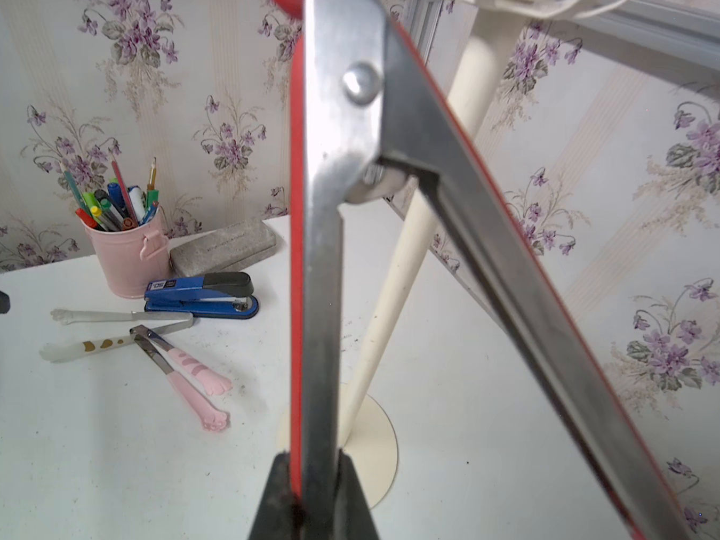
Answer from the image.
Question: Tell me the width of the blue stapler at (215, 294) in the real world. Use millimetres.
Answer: ~57 mm

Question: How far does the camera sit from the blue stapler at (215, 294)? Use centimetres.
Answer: ~49.7 cm

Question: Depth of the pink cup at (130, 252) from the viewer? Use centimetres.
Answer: ~46.8 cm

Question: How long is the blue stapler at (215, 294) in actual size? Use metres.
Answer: ~0.147 m

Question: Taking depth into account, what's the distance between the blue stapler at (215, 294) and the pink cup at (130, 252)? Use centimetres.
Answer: ~12.0 cm

